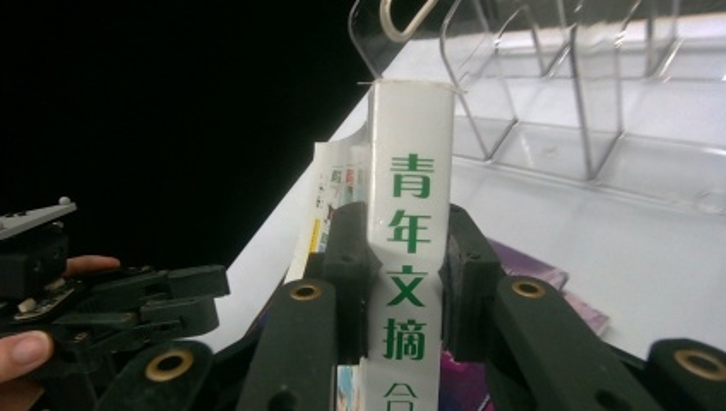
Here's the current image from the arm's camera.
Given pixel (632, 125) and pixel (314, 113), the farther one from the lens is pixel (314, 113).
The range offset of pixel (273, 228) beyond pixel (684, 163) is 19.4 centimeters.
For pixel (59, 302) versus pixel (38, 345), closer to the camera is pixel (38, 345).
The direct distance between pixel (684, 163) and pixel (273, 228) works out to 35.8 centimeters.
The real-world distance between pixel (59, 302) and pixel (632, 125) is approximately 39.2 centimeters.
The distance between the lens and pixel (194, 302) is 22.2 centimeters.
